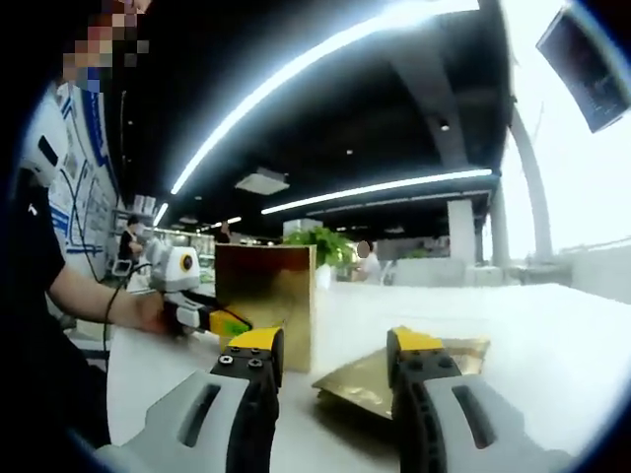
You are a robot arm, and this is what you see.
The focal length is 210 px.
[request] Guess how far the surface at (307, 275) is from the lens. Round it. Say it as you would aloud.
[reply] Twenty-two centimetres
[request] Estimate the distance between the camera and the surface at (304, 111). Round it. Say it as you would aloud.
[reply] Two hundred forty-nine centimetres
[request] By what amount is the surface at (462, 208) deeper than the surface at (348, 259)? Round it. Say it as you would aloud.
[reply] Three hundred fifty-seven centimetres
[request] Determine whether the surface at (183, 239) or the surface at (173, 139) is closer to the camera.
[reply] The surface at (173, 139)
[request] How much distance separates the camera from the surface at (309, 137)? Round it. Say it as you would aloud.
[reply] Three hundred five centimetres
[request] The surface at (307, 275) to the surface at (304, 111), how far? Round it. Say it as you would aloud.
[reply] Two hundred eighty-nine centimetres
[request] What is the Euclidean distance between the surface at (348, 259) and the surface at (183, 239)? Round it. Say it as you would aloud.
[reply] Five hundred sixty-one centimetres
